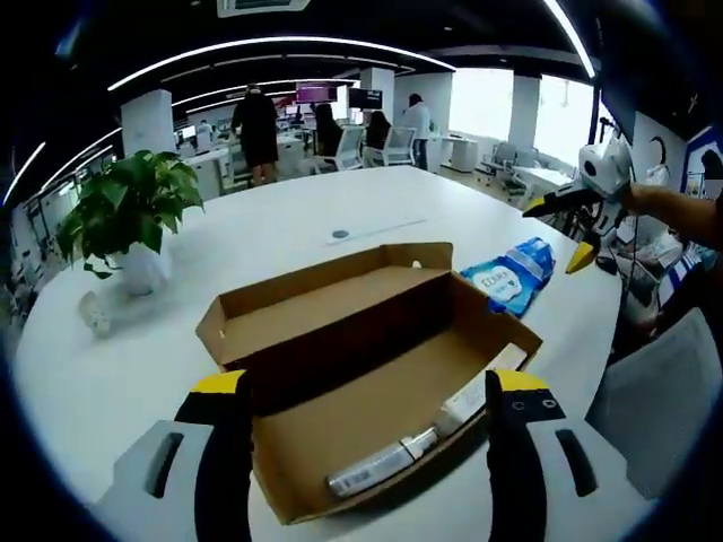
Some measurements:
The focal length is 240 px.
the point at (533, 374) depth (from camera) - 25.5 cm
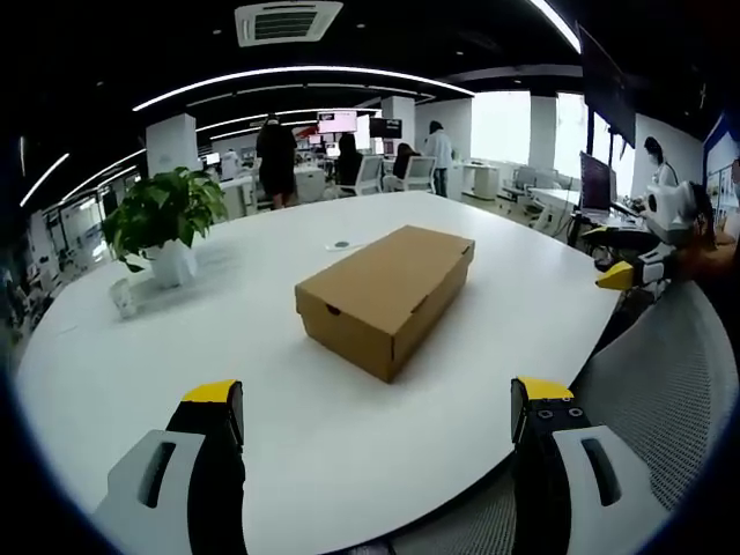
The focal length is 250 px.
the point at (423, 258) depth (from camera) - 37.7 cm
